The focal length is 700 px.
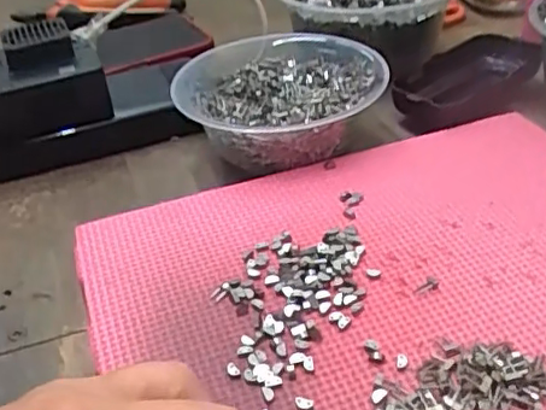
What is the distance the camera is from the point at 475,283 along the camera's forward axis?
30.6 centimetres

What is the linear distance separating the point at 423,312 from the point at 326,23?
0.831 feet

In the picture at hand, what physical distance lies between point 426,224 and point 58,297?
18.3 centimetres

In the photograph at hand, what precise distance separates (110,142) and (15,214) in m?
0.078

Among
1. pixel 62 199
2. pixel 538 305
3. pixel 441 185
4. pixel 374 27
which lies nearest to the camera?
pixel 538 305

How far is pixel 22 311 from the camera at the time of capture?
0.340 meters

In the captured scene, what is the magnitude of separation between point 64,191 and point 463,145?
0.784 ft

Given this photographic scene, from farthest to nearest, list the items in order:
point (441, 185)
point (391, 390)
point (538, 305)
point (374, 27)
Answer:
point (374, 27), point (441, 185), point (538, 305), point (391, 390)

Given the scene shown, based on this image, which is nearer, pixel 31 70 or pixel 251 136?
pixel 251 136

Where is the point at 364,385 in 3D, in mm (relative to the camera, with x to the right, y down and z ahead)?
(35, 68, 265)

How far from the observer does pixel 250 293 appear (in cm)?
30.7

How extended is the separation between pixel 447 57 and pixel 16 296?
12.60 inches

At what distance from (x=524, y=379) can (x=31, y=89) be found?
316 mm

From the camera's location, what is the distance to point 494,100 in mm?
458

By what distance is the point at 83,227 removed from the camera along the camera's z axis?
36.0cm

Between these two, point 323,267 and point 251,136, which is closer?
point 323,267

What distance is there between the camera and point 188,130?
1.501ft

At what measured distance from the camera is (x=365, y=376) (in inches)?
10.54

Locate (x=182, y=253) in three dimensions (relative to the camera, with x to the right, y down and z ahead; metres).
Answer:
(-0.044, 0.024, 0.337)

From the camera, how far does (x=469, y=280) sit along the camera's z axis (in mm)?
308

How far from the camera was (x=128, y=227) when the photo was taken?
355mm

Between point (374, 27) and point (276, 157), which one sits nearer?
point (276, 157)

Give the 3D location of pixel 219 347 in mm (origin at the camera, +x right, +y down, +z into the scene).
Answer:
(-22, 58, 285)
